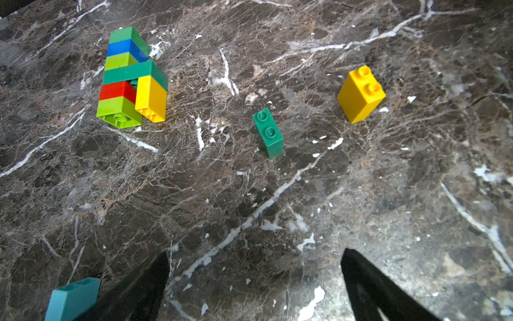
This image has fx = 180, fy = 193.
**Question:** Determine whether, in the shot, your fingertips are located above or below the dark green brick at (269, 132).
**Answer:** below

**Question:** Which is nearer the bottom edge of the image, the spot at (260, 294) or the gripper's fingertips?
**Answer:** the spot at (260, 294)

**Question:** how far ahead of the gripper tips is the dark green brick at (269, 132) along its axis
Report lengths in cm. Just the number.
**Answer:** 8.1

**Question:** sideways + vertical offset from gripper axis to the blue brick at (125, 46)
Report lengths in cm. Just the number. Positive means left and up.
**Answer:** (15.4, 10.1)

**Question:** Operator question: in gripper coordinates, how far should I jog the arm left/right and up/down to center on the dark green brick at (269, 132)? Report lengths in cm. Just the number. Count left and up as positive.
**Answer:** (-1.5, 3.6)

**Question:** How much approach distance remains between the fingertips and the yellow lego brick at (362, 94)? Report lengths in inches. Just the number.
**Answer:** 3.7

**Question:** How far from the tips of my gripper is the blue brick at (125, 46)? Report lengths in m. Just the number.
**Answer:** 0.265

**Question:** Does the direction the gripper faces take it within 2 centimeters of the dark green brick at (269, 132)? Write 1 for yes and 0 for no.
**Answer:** 0

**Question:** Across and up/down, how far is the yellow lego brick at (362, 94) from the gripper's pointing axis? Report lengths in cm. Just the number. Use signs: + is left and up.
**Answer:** (-9.2, 6.3)

